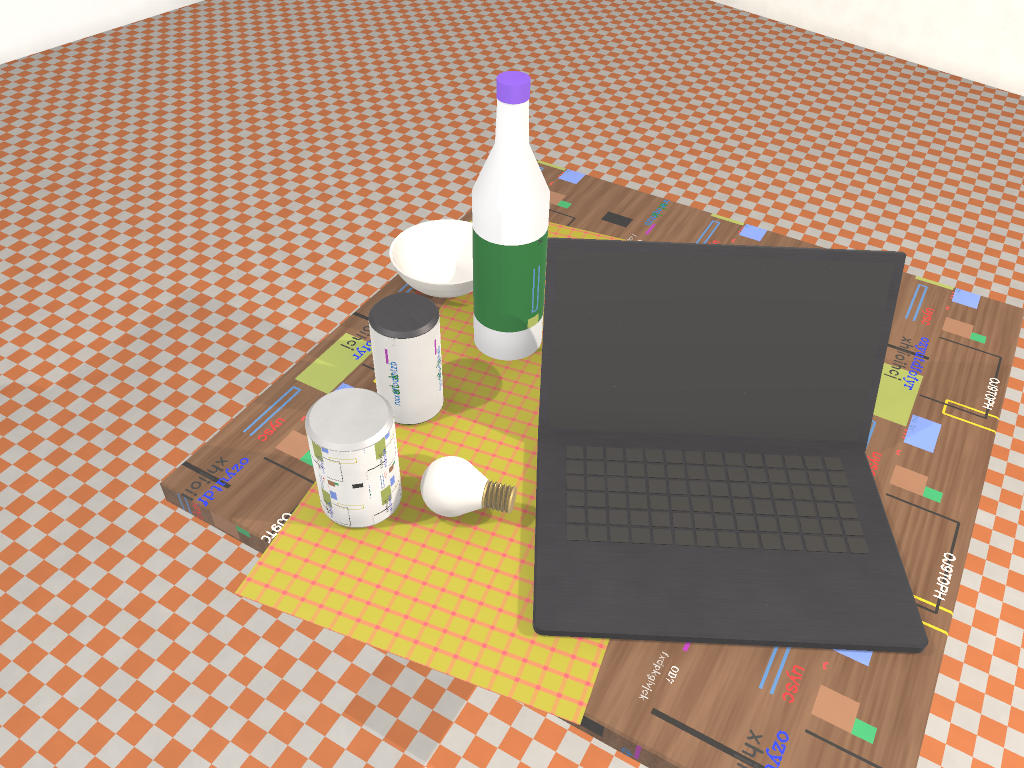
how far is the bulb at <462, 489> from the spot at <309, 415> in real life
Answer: 5.7 in.
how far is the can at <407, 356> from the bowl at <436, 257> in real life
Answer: 11.5 in.
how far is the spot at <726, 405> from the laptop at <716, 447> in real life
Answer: 1.7 in.
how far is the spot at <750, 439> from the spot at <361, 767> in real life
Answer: 30.4 in.
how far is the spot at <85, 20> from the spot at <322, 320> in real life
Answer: 72.7 in.
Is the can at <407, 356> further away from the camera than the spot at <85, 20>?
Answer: No.
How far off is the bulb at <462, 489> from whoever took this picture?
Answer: 30.1 in.
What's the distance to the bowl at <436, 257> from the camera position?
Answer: 42.2 in.
